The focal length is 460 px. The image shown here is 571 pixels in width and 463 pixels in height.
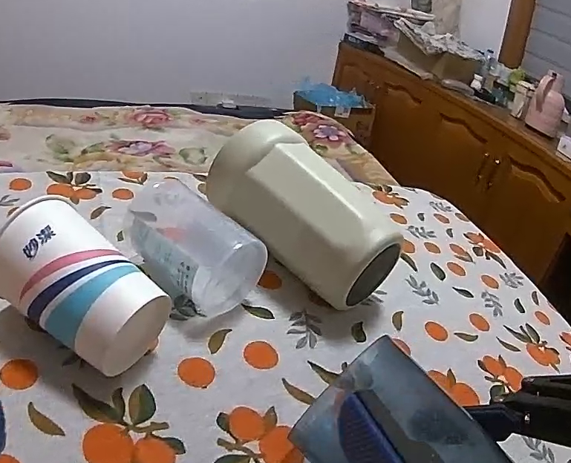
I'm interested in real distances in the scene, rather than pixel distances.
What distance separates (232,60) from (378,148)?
2.731 ft

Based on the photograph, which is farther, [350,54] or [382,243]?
[350,54]

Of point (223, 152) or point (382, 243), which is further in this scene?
point (223, 152)

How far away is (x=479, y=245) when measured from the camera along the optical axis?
1.599 ft

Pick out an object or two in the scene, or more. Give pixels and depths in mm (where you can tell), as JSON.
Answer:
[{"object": "blue cup", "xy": [424, 423], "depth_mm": 167}, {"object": "striped paper cup", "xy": [79, 282], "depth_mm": 194}, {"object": "clear plastic cup", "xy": [197, 252]}, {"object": "cream tumbler", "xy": [301, 211], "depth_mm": 298}, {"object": "wooden cabinet", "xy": [491, 148], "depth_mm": 1537}]

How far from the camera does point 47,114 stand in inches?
45.72

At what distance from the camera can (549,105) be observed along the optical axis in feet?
4.731

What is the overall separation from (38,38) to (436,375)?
2.091m

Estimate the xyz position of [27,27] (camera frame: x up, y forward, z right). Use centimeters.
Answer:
(95.7, 165.8, -108.6)

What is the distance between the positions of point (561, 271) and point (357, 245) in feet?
4.647

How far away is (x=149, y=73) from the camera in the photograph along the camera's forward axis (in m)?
2.046

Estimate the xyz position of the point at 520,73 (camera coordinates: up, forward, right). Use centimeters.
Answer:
(70.6, 177.6, 109.5)

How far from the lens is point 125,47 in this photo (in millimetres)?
1923

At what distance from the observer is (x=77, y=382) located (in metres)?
0.205

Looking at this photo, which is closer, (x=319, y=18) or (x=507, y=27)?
(x=507, y=27)

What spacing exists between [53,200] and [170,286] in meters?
0.097

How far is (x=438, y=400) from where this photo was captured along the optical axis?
0.176 meters

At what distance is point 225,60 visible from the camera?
2.168m
